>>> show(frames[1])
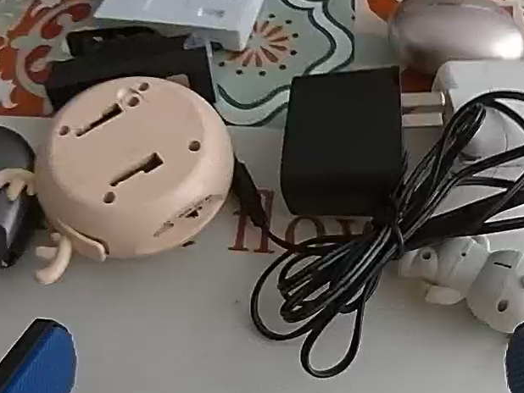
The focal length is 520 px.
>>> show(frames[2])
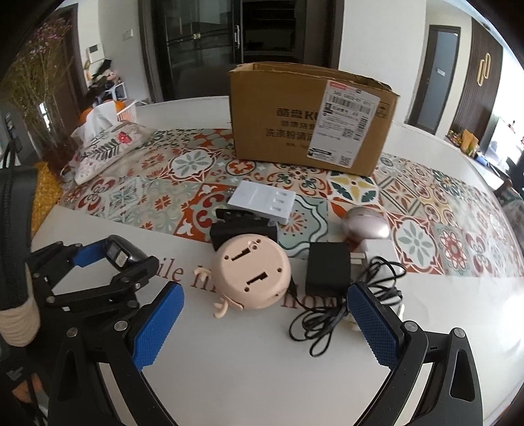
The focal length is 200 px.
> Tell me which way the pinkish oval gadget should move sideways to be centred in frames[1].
right
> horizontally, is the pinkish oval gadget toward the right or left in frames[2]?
right
